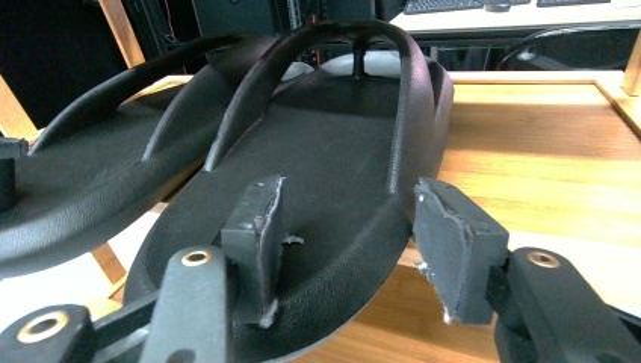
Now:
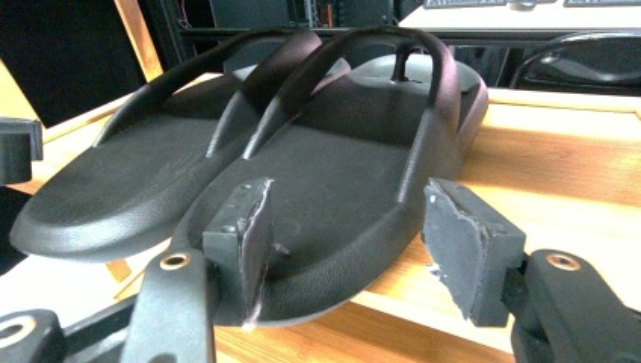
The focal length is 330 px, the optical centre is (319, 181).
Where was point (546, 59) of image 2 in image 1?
[522, 55]
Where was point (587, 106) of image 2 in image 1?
[551, 81]
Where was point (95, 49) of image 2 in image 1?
[83, 66]
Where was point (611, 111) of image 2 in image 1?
[573, 83]
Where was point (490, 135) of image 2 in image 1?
[458, 110]
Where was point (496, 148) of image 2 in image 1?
[467, 120]
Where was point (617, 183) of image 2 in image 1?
[575, 140]
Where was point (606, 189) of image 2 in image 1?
[566, 145]
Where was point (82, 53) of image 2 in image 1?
[70, 71]
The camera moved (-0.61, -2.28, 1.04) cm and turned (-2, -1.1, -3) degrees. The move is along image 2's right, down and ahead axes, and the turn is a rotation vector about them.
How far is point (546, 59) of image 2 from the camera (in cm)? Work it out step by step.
Match in image 1: (522, 55)
Lens distortion: small
Without the rotation = (522, 55) rotated by (2, 1.1, 3) degrees = (541, 51)
Shift in y = 51 - 59 = -8 px, too small to triangulate
Estimated depth: about 86.2 cm
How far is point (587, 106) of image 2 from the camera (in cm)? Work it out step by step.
Match in image 1: (551, 81)
Lens distortion: small
Without the rotation = (551, 81) rotated by (2, 1.1, 3) degrees = (569, 80)
Shift in y = 80 - 106 = -26 px
Pixels from centre = 80 - 181 = -101 px
Depth = (focal length * move down - pixels from centre * move ahead) / shift = (330 * (-2.28) - (-101) * 1.04) / (-26) = (-752.4 - (-105.04)) / (-26) = -647.36 / (-26) = 24.9 cm
